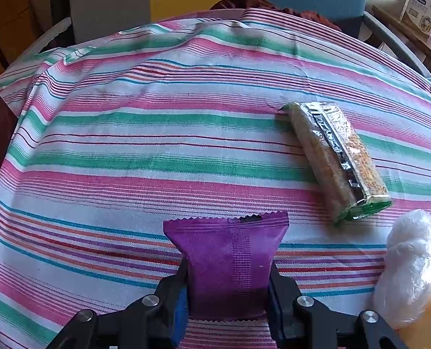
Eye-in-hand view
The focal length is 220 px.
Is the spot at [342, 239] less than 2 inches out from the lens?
No.
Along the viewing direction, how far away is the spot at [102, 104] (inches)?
I'd say 7.6 inches.
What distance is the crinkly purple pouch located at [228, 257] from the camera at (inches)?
3.5 inches or so.
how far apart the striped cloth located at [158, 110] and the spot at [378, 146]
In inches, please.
Roughly 8.0 inches in a straight line.
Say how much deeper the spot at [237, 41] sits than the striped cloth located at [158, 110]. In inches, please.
My estimate is 1.9 inches.
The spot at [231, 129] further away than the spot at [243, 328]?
Yes.
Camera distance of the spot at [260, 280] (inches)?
The camera is 3.4 inches from the spot at [260, 280].
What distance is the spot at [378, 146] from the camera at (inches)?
Around 6.6 inches.
